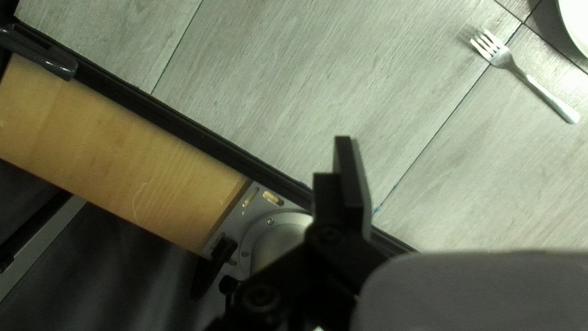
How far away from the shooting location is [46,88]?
18.87 inches

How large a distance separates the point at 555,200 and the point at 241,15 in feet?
1.51

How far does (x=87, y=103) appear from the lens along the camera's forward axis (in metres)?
0.49

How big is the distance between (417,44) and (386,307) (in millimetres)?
454

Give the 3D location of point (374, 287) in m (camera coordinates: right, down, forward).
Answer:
(0.014, 0.022, 0.077)

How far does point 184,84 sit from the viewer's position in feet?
1.59

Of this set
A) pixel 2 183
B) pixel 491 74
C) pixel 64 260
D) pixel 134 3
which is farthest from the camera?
pixel 64 260

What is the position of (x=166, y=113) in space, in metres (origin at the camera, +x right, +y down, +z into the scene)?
(-0.143, -0.059, 0.487)

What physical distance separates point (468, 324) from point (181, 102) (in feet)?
1.52

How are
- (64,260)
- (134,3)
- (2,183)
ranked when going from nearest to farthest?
(134,3), (2,183), (64,260)

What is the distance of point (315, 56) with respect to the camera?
479mm

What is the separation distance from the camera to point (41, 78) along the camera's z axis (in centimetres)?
47.4

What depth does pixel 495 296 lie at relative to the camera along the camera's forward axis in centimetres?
7.2

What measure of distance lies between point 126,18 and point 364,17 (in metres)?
0.25

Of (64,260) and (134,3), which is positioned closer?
(134,3)

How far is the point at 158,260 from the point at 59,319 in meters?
0.24

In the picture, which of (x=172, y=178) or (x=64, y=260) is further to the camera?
(x=64, y=260)

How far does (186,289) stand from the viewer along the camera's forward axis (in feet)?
2.74

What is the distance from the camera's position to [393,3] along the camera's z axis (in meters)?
0.46

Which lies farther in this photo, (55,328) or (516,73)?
(55,328)

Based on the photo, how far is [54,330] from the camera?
1.973ft

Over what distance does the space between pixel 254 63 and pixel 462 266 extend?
1.410ft

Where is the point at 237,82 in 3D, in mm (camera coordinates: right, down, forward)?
(-63, -94, 487)
